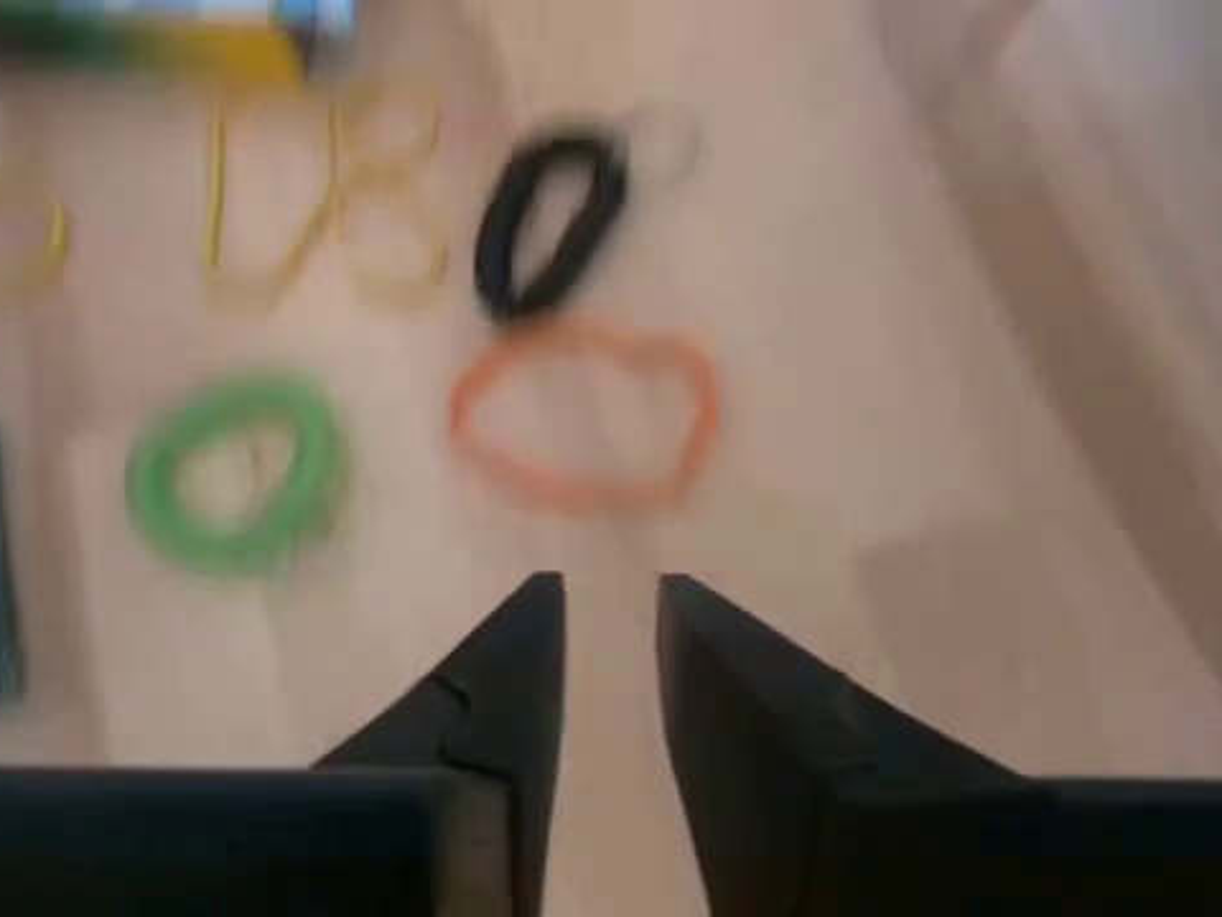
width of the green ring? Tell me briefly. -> 2.1 inches
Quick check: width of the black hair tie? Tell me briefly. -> Around 1.2 inches, I'd say.
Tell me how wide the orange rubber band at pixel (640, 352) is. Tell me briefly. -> I'd estimate 2.7 inches.
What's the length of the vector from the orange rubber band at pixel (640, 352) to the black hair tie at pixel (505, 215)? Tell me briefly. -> That's roughly 2.0 inches.
